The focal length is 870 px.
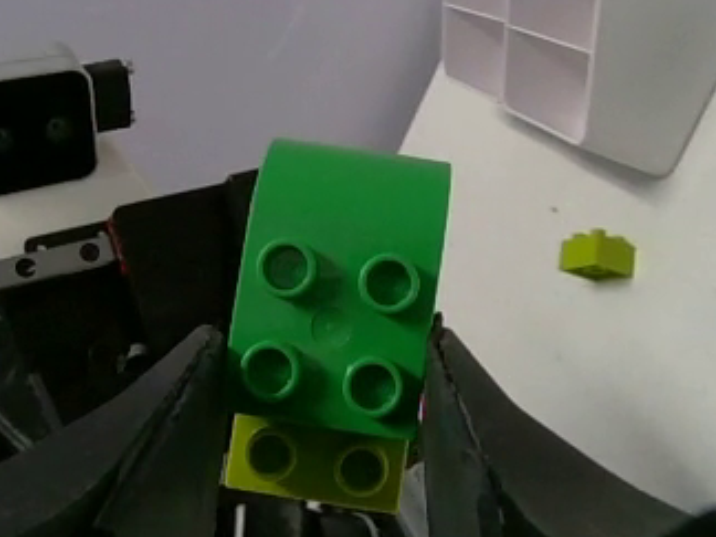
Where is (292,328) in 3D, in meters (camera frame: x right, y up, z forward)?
(-0.010, -0.009, 0.136)

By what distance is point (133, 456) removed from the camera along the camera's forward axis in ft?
0.291

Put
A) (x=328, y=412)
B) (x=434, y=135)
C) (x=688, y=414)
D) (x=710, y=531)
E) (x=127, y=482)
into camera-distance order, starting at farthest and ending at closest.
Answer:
(x=434, y=135) > (x=688, y=414) > (x=328, y=412) > (x=127, y=482) > (x=710, y=531)

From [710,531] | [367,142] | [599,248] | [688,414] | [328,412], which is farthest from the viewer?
[367,142]

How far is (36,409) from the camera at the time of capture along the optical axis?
0.700 feet

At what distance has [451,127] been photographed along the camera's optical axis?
0.749 metres

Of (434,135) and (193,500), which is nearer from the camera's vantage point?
(193,500)

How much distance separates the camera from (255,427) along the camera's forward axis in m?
0.139

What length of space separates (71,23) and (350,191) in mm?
659

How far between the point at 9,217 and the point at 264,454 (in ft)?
0.562

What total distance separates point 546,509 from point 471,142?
2.156 feet

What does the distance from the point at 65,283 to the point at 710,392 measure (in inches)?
13.03

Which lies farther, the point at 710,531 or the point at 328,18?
the point at 328,18

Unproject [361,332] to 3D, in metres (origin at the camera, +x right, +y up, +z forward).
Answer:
(0.001, -0.010, 0.135)

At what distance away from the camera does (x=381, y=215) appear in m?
0.138

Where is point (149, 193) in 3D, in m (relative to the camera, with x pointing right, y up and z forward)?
(-0.071, 0.026, 0.295)

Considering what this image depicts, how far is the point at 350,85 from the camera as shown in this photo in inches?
32.31

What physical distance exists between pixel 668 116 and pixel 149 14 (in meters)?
0.454

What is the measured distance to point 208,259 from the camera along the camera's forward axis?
0.284m

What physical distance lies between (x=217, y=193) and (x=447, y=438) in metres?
0.202

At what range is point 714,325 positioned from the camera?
45.6 centimetres

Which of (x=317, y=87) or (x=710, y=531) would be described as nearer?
(x=710, y=531)

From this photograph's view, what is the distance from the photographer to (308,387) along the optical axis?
0.444 ft
